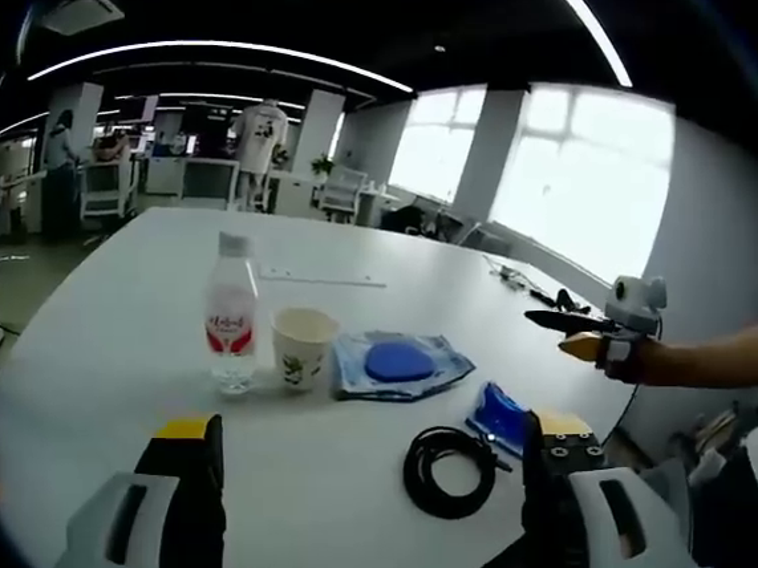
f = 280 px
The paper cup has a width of 0.06 m.
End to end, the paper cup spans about 0.10 m.
